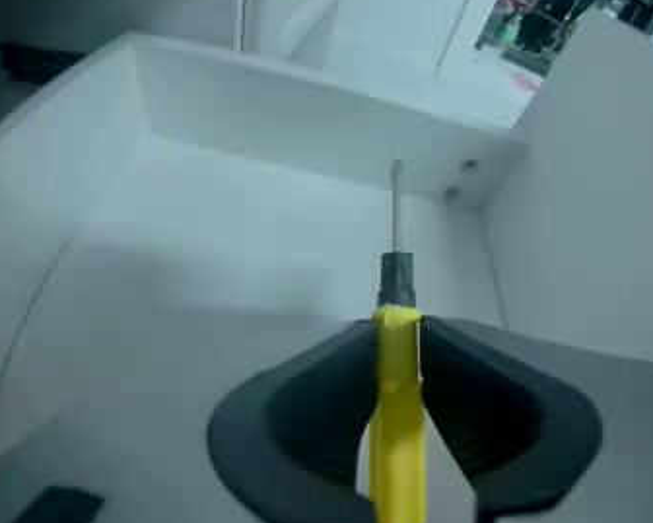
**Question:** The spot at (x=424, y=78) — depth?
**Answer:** I'd estimate 0.89 m.

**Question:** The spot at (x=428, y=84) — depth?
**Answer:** I'd estimate 0.91 m.

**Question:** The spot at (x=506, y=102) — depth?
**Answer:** I'd estimate 0.89 m.

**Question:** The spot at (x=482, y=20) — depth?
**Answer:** I'd estimate 0.66 m.

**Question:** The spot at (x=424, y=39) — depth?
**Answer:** I'd estimate 0.78 m.

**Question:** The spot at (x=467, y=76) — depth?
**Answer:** I'd estimate 0.84 m.

